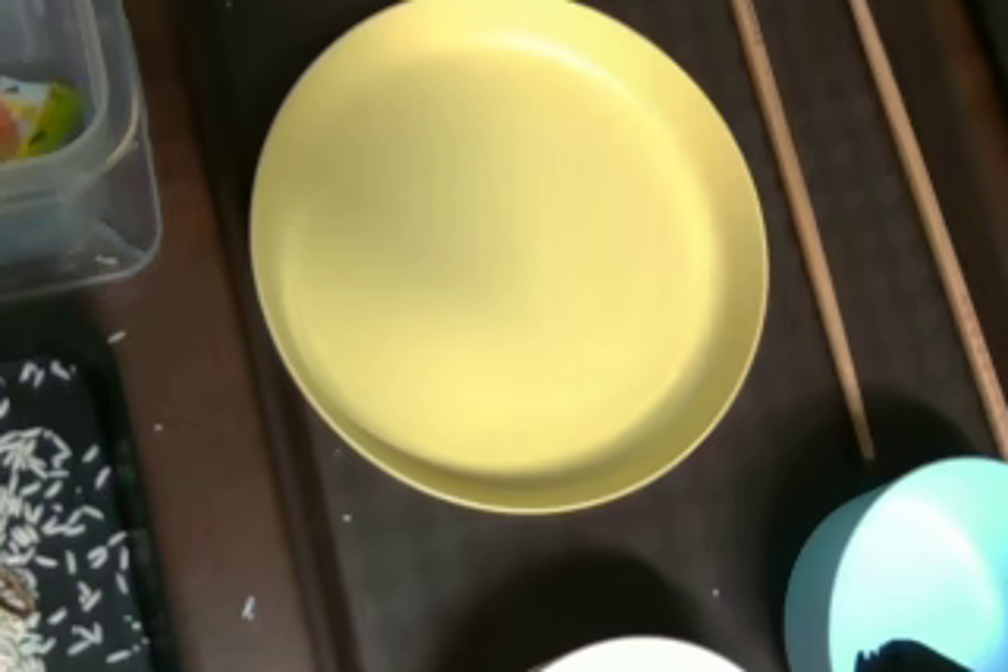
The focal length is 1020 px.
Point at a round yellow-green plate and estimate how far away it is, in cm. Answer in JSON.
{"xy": [510, 227], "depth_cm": 36.6}
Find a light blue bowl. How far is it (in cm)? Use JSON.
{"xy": [956, 560], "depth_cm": 37.9}
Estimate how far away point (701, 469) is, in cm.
37.0
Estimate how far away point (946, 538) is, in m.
0.377
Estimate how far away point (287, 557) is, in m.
0.331
